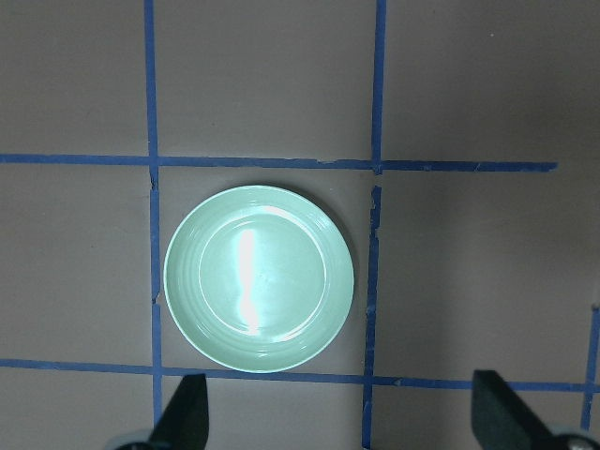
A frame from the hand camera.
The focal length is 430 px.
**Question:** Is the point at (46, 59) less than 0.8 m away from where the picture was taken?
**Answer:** yes

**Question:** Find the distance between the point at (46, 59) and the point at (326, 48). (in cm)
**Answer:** 30.2 cm

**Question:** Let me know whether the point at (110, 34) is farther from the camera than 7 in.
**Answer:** yes

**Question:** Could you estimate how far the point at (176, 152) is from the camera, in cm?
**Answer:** 47.2 cm

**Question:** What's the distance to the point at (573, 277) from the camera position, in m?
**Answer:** 0.465 m

